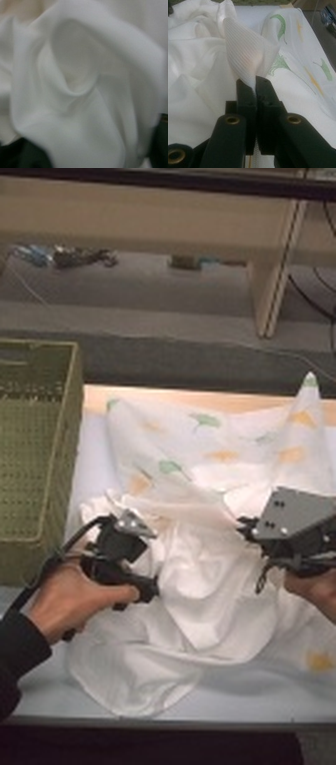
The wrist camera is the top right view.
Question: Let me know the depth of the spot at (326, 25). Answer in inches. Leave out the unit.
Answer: 90.5

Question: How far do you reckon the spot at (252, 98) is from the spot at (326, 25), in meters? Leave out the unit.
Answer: 2.506

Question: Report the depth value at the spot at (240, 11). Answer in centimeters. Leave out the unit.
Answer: 38.6

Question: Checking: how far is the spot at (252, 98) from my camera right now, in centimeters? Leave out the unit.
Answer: 8.7

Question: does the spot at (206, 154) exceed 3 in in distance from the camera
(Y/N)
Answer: N.

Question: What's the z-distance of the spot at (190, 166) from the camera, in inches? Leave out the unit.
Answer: 2.0

